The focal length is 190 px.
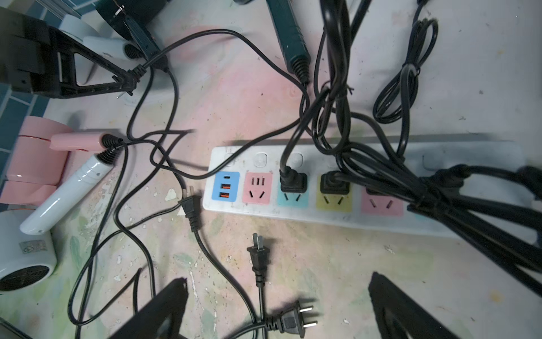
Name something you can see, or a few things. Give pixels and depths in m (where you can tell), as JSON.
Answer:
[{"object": "sticker", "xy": [32, 246]}, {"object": "power strip", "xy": [366, 218], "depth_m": 0.177}]

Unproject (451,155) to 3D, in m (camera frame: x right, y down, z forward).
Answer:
(0.155, -0.016, 0.165)

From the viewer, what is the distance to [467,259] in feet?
0.555

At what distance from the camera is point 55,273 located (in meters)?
0.336

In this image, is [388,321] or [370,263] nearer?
[388,321]

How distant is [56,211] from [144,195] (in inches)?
6.41

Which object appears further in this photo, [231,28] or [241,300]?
[231,28]

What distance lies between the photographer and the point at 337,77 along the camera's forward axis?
0.305ft

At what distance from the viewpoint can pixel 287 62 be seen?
251 millimetres

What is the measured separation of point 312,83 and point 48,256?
1.631 ft

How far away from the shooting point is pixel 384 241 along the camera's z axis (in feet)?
0.630

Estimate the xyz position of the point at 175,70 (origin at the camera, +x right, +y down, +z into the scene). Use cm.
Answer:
(-18.4, -18.3, 35.6)

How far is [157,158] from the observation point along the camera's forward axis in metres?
0.321

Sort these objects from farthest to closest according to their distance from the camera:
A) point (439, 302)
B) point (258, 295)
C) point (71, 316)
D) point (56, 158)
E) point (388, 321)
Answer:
point (56, 158), point (71, 316), point (258, 295), point (439, 302), point (388, 321)

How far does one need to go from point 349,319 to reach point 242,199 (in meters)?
0.156

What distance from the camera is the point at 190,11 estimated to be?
0.382 meters

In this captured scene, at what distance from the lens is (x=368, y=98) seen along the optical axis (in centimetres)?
22.9
